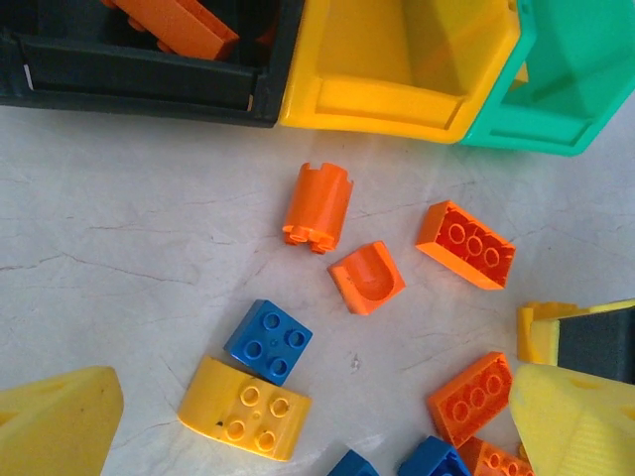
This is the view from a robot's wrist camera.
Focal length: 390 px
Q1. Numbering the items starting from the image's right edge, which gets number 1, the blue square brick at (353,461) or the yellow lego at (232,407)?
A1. the blue square brick

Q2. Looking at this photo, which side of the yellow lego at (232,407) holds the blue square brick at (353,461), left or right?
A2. right

